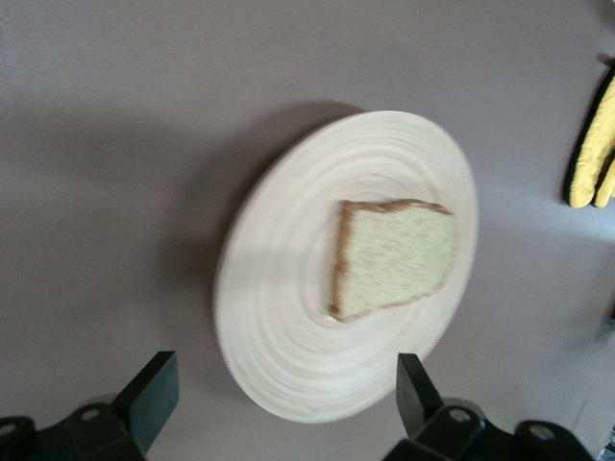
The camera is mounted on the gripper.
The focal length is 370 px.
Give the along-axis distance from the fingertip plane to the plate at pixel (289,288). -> Approx. 0.167 m.
